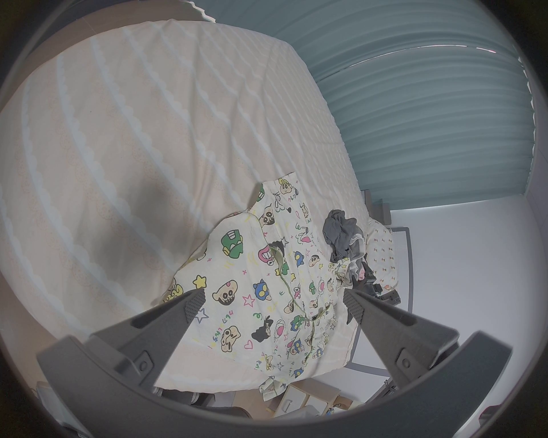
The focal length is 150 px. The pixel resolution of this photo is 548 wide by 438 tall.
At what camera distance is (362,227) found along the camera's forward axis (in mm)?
1121

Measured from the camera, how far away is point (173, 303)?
6.1 cm

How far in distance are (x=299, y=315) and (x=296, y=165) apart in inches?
16.78

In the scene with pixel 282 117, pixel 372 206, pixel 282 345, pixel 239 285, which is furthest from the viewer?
pixel 372 206

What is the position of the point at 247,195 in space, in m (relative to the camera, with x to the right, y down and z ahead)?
(-0.049, -0.044, 0.277)

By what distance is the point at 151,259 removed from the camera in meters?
0.15

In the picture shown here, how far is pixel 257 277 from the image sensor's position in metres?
0.27

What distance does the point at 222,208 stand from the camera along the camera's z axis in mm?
235

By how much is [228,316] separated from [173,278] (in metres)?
0.12

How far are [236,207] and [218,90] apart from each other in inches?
10.01

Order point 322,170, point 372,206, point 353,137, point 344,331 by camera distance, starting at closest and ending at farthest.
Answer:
point 322,170
point 344,331
point 353,137
point 372,206

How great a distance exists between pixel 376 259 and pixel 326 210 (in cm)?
97.6

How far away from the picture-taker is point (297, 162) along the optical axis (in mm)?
433

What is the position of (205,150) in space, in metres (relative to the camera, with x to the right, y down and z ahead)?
(-0.112, -0.111, 0.217)

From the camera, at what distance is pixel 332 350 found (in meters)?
0.56

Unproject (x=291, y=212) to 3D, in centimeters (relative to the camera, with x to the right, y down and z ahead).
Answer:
(4.6, -1.5, 37.3)

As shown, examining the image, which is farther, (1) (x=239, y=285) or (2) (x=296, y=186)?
(2) (x=296, y=186)

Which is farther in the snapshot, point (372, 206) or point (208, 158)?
point (372, 206)

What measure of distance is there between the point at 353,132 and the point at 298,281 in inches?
53.94

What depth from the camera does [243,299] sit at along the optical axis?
0.24 m

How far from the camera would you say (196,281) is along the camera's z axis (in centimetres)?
18.9

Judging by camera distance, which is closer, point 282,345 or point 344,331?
point 282,345

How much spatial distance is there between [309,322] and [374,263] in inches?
40.91
